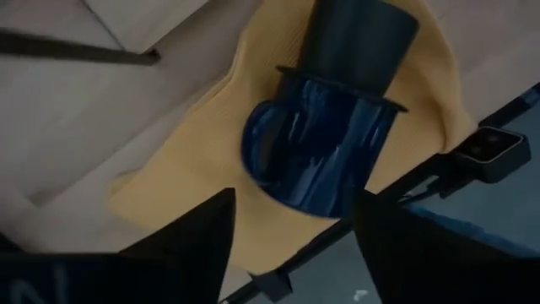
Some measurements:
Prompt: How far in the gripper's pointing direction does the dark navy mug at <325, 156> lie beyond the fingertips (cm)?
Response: 8.5 centimeters.

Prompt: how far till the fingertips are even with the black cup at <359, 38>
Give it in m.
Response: 0.108 meters.

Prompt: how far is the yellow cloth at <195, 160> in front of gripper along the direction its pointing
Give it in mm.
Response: 134 millimeters.

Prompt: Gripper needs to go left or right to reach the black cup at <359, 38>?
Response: Right.

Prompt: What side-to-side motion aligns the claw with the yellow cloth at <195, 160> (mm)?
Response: 80 millimeters left.

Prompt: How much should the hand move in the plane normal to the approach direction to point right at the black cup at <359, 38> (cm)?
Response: 5.0 centimeters right, then 6.7 centimeters up.

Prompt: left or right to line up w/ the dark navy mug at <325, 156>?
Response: Right.

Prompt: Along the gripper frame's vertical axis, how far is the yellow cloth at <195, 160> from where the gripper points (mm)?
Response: 35 millimeters down.

